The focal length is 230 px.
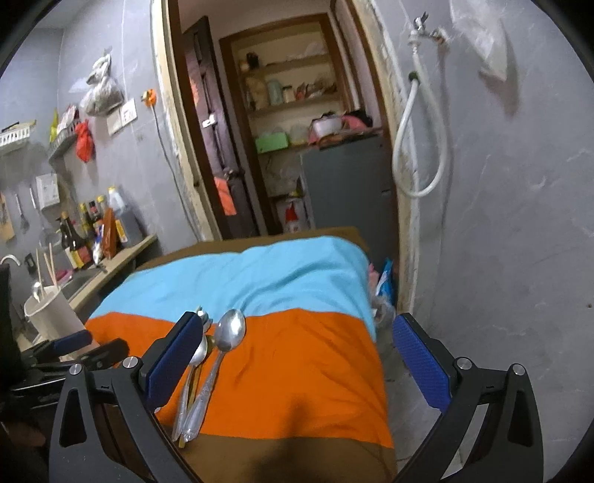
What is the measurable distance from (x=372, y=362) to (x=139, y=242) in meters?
0.884

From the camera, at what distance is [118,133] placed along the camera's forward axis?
1.988 ft

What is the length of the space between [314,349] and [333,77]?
2.069 m

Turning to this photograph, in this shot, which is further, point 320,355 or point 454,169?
point 454,169

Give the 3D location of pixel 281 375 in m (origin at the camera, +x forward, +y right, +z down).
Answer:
(0.191, -0.012, 0.119)

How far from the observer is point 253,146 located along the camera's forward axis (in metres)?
1.767

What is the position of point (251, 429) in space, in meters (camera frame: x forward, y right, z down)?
(0.142, -0.036, 0.149)

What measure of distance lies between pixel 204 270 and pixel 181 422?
0.262m

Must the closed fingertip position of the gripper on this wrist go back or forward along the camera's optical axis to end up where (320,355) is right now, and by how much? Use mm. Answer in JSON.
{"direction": "forward", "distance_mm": 73}

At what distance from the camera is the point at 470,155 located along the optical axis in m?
0.408

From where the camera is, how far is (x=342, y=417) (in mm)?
143

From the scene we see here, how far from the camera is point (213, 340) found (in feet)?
0.808

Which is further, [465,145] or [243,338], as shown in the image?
[465,145]

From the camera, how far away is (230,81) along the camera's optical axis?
1.455 meters

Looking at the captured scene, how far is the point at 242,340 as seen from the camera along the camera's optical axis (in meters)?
0.243

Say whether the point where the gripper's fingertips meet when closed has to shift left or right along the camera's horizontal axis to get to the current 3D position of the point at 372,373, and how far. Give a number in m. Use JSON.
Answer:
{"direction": "right", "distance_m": 0.076}

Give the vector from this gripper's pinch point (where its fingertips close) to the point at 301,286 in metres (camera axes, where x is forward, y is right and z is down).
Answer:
(0.168, 0.008, 0.014)

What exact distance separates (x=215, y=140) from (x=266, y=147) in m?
0.526

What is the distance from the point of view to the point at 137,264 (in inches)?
31.07

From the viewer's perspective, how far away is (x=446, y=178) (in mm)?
568

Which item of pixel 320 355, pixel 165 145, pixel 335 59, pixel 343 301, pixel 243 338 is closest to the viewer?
pixel 320 355

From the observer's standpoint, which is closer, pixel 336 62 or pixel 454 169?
pixel 454 169

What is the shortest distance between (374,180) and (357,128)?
51.5cm

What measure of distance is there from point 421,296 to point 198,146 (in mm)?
1063

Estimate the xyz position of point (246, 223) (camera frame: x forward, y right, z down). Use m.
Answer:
(1.472, -0.317, -0.165)

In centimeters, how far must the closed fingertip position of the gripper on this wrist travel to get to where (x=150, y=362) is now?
8.5

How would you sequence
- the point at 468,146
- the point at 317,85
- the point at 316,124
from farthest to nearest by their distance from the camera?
the point at 317,85 → the point at 316,124 → the point at 468,146
